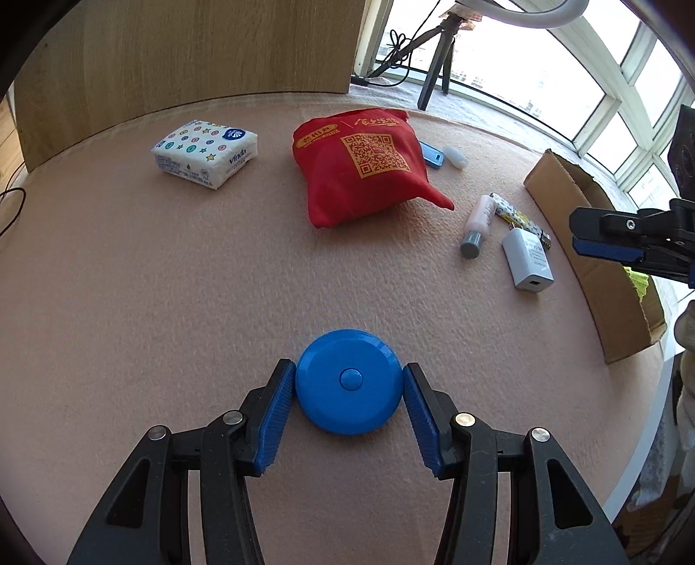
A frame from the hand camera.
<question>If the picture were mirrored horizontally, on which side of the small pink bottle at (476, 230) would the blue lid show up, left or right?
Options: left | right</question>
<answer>right</answer>
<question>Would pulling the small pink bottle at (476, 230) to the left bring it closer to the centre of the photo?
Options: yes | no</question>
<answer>yes</answer>
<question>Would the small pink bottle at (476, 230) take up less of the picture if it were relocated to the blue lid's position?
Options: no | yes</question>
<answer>no</answer>
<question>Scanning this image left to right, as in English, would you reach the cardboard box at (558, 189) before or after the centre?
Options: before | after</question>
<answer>after</answer>
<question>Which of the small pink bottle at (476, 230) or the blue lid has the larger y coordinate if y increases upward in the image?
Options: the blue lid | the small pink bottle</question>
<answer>the small pink bottle</answer>
